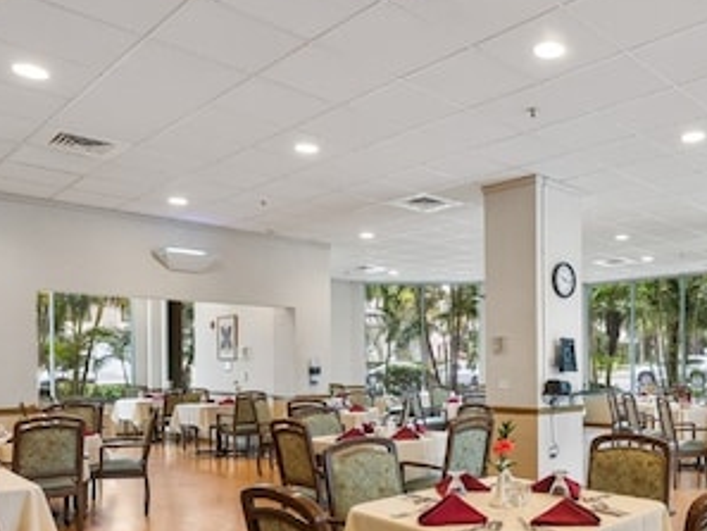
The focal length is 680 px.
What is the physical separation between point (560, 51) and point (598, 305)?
10937 mm

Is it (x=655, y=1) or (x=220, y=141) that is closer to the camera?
(x=655, y=1)

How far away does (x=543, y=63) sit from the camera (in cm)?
410

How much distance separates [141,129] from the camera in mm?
5816

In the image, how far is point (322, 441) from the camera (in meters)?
5.63

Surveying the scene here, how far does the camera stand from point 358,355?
1532 cm

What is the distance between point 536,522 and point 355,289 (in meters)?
13.0

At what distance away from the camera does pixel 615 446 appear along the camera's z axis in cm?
330

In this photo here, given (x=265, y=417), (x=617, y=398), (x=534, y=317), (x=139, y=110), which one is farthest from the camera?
(x=265, y=417)

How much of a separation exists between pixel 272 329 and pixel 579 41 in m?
7.84

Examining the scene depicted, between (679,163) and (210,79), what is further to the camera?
(679,163)

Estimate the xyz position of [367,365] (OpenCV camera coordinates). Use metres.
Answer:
(0.40, 2.32, 15.63)

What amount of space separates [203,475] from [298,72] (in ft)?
18.7

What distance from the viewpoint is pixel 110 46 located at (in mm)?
4340

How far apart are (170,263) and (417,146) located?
4364 mm

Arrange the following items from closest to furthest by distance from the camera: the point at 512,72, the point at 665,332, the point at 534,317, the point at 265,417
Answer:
1. the point at 512,72
2. the point at 534,317
3. the point at 265,417
4. the point at 665,332

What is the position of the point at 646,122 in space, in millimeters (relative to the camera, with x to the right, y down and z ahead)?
(2200, -1076, 4920)

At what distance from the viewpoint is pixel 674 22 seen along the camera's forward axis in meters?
3.48

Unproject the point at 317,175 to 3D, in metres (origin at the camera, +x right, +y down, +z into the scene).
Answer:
(-0.27, -0.82, 6.83)

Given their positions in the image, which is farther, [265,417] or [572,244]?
[265,417]

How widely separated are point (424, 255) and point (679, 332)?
17.8 feet

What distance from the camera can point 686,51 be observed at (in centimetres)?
377
